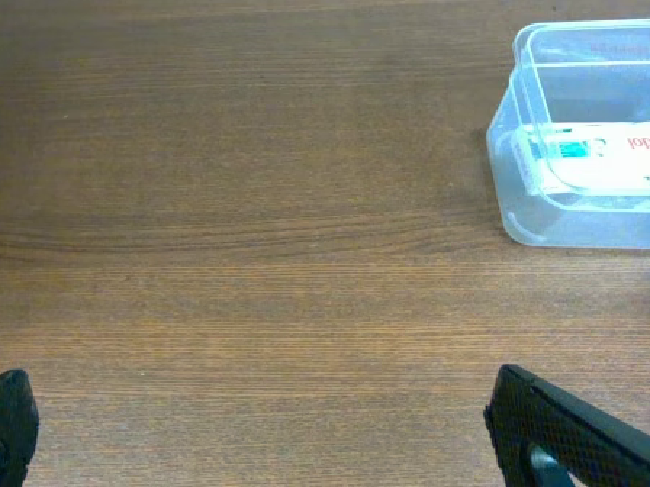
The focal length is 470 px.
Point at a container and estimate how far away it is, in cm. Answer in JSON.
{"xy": [608, 132], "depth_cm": 34.7}
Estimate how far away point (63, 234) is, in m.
0.381
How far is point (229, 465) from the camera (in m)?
0.297
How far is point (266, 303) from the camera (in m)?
0.344
